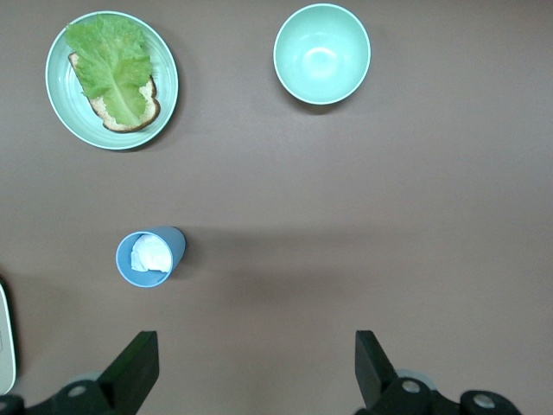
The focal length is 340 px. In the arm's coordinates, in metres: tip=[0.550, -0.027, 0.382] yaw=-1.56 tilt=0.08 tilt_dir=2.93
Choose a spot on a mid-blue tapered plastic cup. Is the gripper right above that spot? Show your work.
Mid-blue tapered plastic cup: at (171, 237)
Where the gripper would land: (277, 209)
Error right in the image ≈ -0.156 m
Error up in the image ≈ -0.028 m
Image right, in the arm's axes = (cos(yaw), sin(yaw)) = (cos(-1.56), sin(-1.56)) = (0.011, -1.000)
Image up, in the arm's axes = (-sin(yaw), cos(yaw)) = (1.000, 0.011)
Move = error right · image right + error up · image up = -0.156 · (0.011, -1.000) + (-0.028) · (1.000, 0.011) = (-0.030, 0.156) m
Target = tip + move = (0.550, -0.027) + (-0.030, 0.156) = (0.520, 0.129) m
Length of the move = √((-0.030)² + 0.156²) = 0.159 m
Lined up (within 0.02 m)? 0.159 ≥ 0.02, so no
